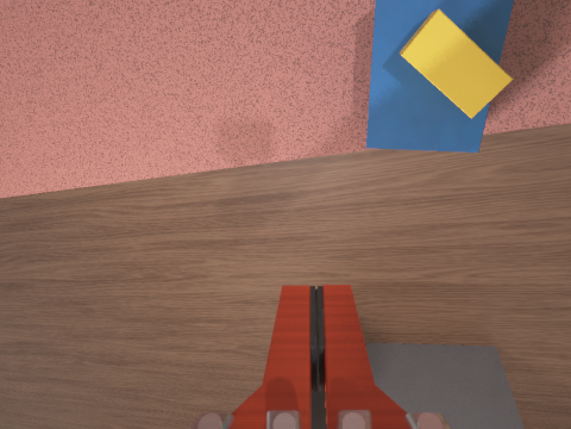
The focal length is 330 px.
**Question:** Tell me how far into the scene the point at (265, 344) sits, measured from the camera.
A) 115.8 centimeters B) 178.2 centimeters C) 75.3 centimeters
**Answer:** B

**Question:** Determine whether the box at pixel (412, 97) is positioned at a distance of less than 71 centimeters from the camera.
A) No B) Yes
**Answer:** B

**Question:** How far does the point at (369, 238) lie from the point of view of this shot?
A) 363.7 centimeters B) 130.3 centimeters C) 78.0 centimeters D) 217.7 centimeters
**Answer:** B

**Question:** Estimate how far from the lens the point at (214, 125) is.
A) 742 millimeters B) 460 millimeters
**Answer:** B

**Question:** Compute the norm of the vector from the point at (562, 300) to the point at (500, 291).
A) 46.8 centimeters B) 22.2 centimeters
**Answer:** B

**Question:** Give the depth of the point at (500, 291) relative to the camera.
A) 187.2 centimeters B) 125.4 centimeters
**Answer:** B

